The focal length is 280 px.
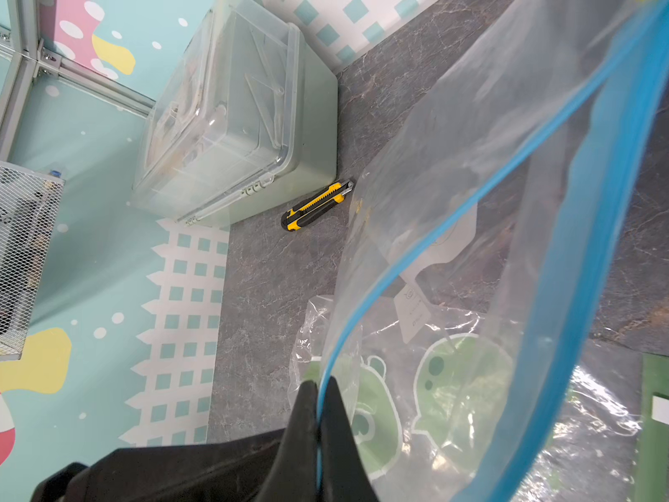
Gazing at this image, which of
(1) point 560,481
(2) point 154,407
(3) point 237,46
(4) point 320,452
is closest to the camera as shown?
(4) point 320,452

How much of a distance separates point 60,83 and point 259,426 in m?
0.733

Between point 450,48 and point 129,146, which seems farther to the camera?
point 129,146

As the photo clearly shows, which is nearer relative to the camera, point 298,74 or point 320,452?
point 320,452

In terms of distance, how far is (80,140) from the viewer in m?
0.540

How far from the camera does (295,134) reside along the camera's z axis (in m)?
0.371

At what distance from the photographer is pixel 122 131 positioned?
597 mm

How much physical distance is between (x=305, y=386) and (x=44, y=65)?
2.518ft

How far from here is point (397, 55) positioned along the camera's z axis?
0.409 m

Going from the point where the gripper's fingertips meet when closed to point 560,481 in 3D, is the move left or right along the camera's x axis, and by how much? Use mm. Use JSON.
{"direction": "right", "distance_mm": 179}

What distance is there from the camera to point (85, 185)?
0.540 meters

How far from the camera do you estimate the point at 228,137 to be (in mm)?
330

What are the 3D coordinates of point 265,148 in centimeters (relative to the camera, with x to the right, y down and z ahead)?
(-9.0, -12.4, 35.6)

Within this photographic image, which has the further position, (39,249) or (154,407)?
(154,407)

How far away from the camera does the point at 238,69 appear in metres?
0.334

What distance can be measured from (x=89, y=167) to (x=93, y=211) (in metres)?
0.085

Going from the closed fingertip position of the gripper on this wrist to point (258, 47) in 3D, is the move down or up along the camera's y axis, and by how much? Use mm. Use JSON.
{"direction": "up", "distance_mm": 296}

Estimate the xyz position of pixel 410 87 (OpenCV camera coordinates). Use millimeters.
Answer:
(103, -208, 386)

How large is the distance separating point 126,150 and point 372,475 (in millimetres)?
730

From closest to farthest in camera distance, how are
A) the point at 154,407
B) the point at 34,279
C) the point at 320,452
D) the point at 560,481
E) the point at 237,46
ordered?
the point at 320,452 → the point at 560,481 → the point at 237,46 → the point at 34,279 → the point at 154,407

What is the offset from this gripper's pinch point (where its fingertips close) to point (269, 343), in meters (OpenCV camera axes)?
(-0.115, 0.108, 0.413)

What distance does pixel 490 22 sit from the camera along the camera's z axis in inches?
12.78

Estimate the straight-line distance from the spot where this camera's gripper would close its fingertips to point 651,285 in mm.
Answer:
265

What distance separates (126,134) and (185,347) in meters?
0.478

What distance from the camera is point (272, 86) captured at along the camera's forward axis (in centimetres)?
36.4

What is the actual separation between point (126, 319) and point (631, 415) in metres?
0.742

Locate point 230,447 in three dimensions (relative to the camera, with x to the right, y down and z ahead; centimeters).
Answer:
(-5.3, 9.2, 14.1)
